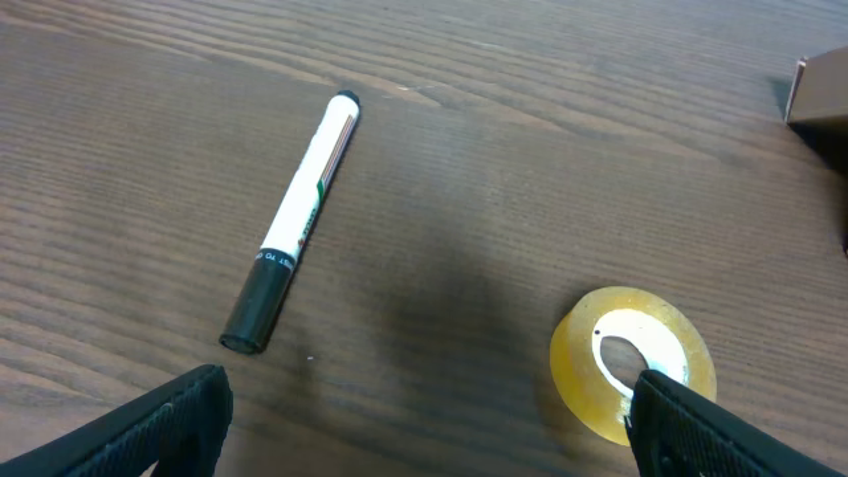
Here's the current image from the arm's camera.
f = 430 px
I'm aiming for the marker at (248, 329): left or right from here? The marker at (248, 329) is positioned to the gripper's left.
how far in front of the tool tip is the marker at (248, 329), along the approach Looking down the gripper's axis, the fingertips are behind the marker at (248, 329) by 2.2 in.
